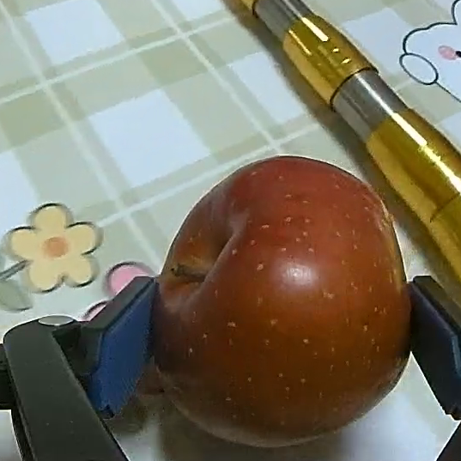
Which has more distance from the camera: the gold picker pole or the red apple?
the gold picker pole
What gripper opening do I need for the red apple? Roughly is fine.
approx. 50 mm
